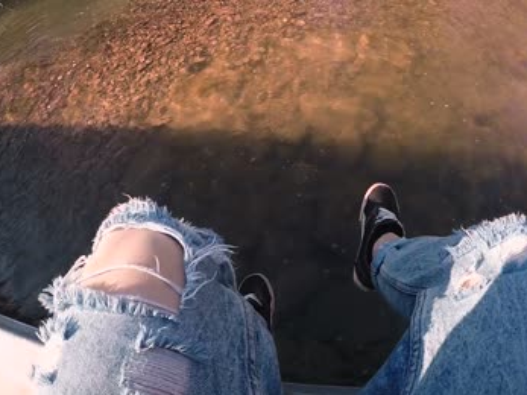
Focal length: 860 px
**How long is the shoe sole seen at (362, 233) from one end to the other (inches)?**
Around 9.9 inches, longest side.

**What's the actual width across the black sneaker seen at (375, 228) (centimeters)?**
Maybe 10.6 centimeters.

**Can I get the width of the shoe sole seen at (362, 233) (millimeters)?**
Around 111 millimeters, I'd say.

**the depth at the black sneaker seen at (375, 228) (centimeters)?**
The camera is 204.8 centimeters from the black sneaker seen at (375, 228).

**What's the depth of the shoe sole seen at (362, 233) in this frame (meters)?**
Somewhere near 2.130 meters.

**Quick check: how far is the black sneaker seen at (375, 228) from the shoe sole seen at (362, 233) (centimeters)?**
Somewhere around 8.7 centimeters.

